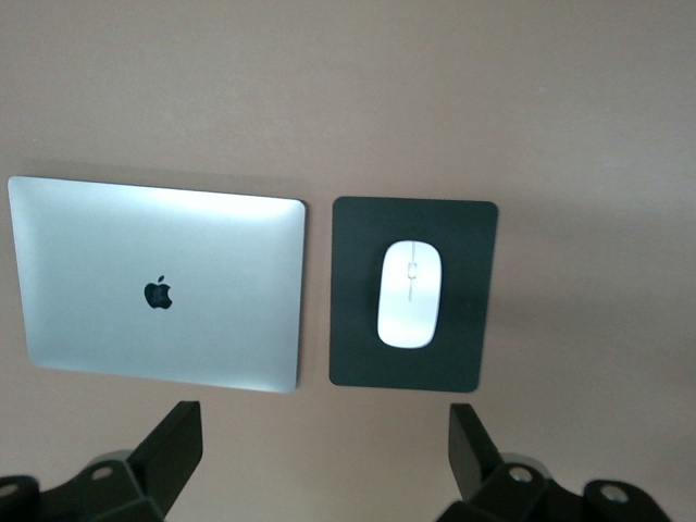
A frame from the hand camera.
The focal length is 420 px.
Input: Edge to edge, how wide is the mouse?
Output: roughly 6.1 cm
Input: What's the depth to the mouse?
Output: roughly 41.8 cm
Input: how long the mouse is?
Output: roughly 11.3 cm
